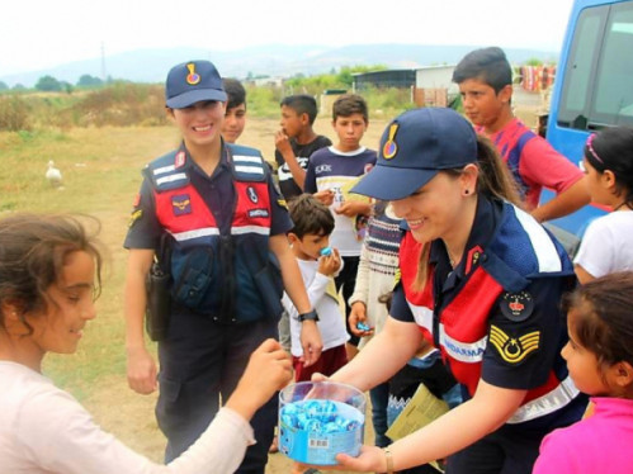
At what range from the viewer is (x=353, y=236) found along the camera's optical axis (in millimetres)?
4164

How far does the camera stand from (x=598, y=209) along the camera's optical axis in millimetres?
4058

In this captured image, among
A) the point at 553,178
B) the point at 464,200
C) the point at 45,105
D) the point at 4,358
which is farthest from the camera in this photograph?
the point at 45,105

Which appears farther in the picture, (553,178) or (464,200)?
(553,178)

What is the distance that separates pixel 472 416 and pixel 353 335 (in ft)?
6.87

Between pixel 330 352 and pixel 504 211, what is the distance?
76.7 inches

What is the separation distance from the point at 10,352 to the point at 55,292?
0.55ft

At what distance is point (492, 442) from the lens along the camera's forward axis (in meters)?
2.11

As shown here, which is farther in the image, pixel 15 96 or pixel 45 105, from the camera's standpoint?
pixel 45 105

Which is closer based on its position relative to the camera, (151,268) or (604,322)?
(604,322)

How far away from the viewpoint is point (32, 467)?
1385 mm

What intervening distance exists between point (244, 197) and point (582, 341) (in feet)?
5.09

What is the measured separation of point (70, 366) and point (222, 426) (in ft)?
11.8

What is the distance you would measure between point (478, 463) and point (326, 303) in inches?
64.2

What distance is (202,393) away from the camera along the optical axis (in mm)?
2897

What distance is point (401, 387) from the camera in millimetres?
3045

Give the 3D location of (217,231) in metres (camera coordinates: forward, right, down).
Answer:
(2.71, -0.41, -0.02)

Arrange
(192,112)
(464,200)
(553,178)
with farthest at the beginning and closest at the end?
1. (553,178)
2. (192,112)
3. (464,200)

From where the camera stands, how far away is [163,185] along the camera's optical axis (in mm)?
2692

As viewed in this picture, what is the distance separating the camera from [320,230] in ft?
11.8

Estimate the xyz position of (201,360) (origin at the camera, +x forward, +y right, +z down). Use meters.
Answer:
(2.85, -0.50, 0.54)

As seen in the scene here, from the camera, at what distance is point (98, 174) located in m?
14.4

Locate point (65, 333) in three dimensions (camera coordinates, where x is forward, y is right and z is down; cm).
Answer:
(154, -60, 23)
